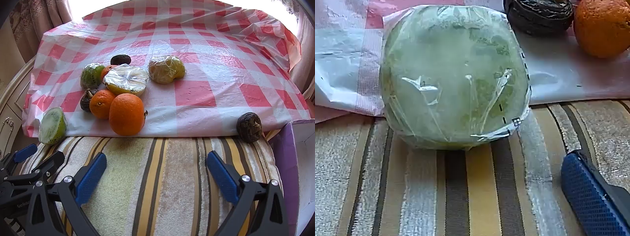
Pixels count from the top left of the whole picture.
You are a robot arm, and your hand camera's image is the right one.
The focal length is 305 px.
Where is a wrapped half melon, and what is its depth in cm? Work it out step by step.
Location: (456, 78)
Edge pixels: (379, 77), (528, 77)
Span in pixels = 528 - 379 = 149 px
Actual span ≈ 5.9 cm
Depth = focal length · actual span / span in pixels = 305 · 5.9 / 149 = 12.1 cm
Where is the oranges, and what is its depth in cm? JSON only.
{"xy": [604, 23], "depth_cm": 14.0}
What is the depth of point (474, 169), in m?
0.111
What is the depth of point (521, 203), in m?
0.099
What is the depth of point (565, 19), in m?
0.153
